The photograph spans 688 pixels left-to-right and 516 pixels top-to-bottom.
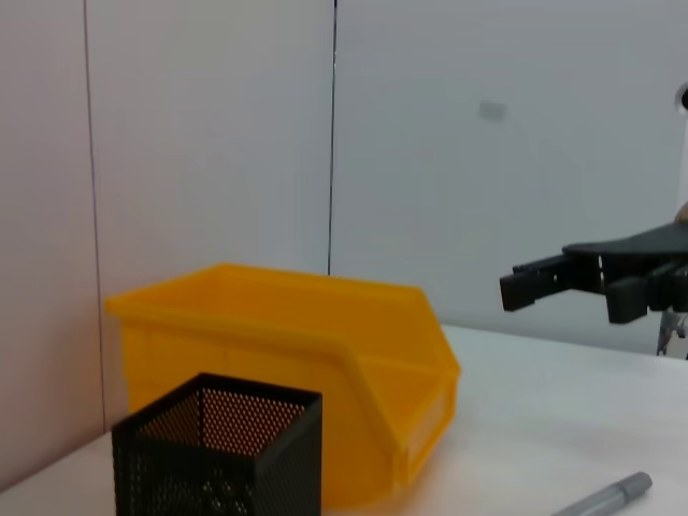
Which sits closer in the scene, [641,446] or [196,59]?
[641,446]

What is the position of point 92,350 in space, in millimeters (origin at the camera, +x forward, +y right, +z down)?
(502, -185, 69)

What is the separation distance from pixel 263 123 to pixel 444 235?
0.266 m

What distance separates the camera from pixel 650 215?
28.37 inches

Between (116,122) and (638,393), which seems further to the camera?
(638,393)

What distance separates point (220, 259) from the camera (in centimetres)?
64.0

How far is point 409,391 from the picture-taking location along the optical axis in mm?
493

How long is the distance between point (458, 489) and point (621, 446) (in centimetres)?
15.2

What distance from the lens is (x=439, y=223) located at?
805 mm

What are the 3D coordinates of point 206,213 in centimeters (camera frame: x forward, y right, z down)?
(61.2, -12.1, -4.4)

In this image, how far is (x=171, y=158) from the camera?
22.00 inches

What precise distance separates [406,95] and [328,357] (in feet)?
1.624

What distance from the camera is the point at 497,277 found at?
79.1 cm

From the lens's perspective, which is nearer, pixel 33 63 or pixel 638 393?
pixel 33 63

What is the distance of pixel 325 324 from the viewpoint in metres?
0.522

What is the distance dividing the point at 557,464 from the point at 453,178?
399 millimetres

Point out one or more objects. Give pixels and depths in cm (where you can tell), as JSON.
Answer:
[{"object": "trash can", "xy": [280, 355], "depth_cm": 39.8}, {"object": "grey stick", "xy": [608, 497], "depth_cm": 41.9}, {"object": "pen holder", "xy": [214, 440]}]

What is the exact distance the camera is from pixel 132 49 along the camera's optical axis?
50.4 centimetres
